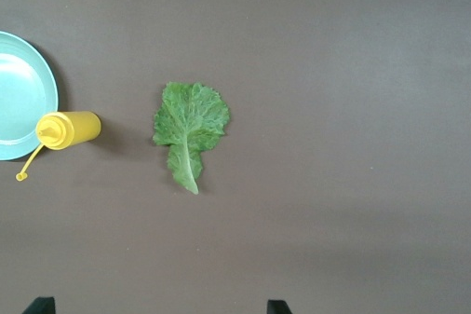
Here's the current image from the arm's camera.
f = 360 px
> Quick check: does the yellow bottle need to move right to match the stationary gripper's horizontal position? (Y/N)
Y.
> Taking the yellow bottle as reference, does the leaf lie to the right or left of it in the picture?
Right.
